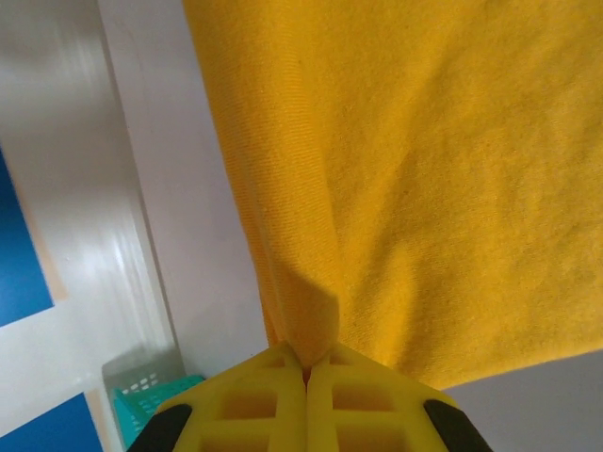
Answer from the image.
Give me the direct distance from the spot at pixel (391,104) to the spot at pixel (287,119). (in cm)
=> 10 centimeters.
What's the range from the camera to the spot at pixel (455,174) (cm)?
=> 17 centimeters.
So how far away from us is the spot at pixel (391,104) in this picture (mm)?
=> 168 millimeters.
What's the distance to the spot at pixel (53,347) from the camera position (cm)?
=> 45 centimeters.
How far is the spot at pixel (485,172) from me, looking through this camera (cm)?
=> 17 centimeters.
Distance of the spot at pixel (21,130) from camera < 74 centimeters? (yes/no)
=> Yes.
